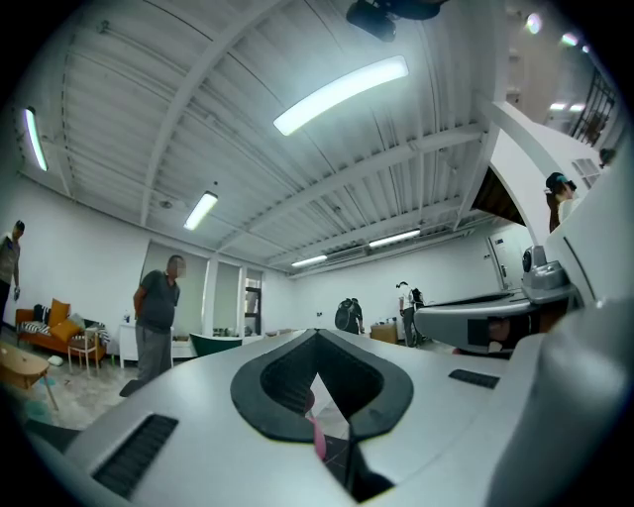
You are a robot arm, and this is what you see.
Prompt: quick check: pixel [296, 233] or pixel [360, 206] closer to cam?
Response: pixel [360, 206]

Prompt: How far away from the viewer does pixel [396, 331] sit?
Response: 3.41 m

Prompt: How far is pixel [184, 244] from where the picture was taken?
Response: 3.00 m

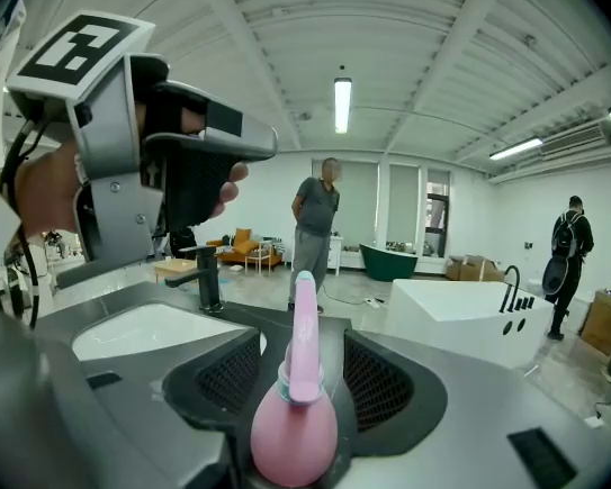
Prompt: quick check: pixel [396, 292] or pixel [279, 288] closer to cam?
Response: pixel [396, 292]

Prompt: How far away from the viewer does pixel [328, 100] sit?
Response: 2.10 m

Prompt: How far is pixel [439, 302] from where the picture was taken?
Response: 0.96 m

